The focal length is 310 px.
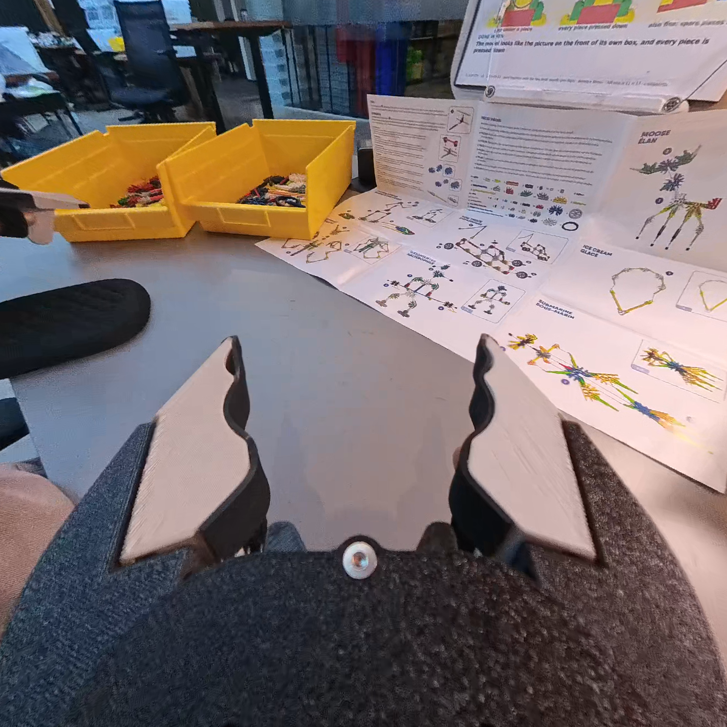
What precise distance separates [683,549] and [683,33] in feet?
1.507

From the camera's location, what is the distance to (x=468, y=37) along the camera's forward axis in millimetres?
399

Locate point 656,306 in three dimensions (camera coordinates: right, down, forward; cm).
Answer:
(32.6, -6.3, 33.9)

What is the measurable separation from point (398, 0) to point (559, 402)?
5.217 metres

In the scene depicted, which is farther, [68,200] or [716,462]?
[68,200]

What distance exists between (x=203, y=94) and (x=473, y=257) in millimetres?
4283

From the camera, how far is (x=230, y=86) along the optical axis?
498.9 centimetres

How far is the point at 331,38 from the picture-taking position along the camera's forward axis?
161.99 inches

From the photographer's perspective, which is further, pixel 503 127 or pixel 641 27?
pixel 503 127

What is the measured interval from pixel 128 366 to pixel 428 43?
6111 mm

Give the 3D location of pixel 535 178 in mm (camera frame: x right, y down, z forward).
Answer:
(239, -258, 424)

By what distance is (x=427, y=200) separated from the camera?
54.6cm

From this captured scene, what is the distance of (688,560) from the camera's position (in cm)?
18.5

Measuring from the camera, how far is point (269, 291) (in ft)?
1.278

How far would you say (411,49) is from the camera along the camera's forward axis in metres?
4.211

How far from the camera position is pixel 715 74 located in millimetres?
289

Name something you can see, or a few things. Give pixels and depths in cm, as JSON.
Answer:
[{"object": "large folded white instruction sheet", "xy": [511, 255], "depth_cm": 42.6}, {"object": "bare grey table", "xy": [334, 373], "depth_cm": 29.4}, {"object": "stand", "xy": [590, 47], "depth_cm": 33.4}, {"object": "dark sleeve", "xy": [67, 319], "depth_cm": 33.2}]

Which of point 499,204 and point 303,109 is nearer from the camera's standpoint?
point 499,204
